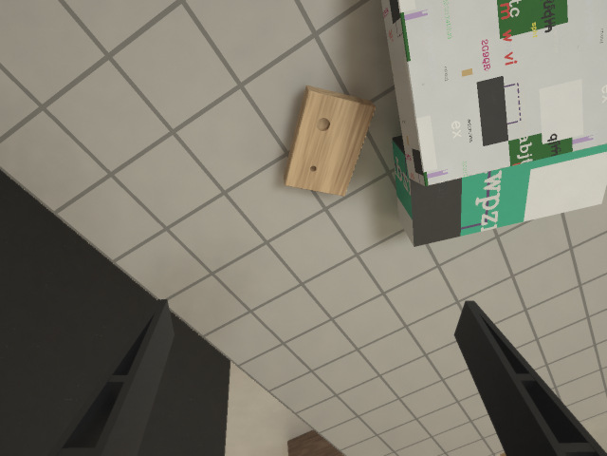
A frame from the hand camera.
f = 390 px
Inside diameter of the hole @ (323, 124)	0.8 centimeters
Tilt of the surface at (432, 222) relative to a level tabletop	0 degrees
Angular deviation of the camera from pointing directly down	34 degrees
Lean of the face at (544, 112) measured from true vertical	72 degrees
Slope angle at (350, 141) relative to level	0 degrees
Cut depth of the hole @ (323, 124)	0.4 centimeters
